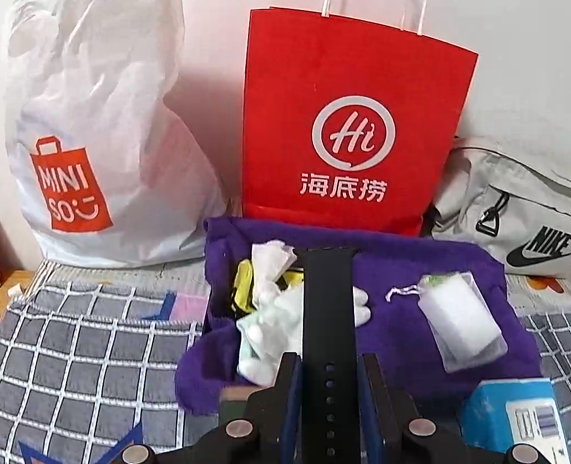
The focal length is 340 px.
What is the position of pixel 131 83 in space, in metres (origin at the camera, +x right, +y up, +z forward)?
(-0.123, 0.120, 0.233)

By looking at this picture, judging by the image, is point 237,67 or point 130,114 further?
point 237,67

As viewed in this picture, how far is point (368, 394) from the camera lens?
3.52 inches

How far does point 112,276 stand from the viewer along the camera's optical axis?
0.354 m

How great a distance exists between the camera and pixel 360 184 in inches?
14.56

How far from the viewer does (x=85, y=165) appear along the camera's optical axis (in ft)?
0.826

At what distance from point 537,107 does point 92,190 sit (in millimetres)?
602

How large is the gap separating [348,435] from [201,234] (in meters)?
0.301

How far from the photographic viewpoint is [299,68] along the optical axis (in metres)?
0.295

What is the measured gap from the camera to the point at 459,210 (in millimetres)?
410

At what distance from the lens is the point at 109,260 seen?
351 mm

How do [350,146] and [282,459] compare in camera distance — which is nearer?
[282,459]

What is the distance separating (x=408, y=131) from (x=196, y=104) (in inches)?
10.44

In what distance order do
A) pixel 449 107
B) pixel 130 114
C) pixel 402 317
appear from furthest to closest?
pixel 402 317, pixel 449 107, pixel 130 114

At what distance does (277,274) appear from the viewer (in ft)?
1.071

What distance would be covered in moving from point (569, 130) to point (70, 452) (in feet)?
2.613

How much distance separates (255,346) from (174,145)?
19.4 centimetres

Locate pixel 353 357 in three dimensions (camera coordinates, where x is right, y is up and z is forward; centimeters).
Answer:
(2.5, -4.6, 11.8)

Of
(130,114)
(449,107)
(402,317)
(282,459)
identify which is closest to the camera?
(282,459)

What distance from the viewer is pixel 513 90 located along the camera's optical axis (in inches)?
15.61

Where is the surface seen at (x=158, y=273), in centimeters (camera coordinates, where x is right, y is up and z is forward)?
(-14.4, -4.4, 36.6)

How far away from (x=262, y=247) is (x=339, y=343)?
23.2 cm

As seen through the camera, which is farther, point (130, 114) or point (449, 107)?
point (449, 107)
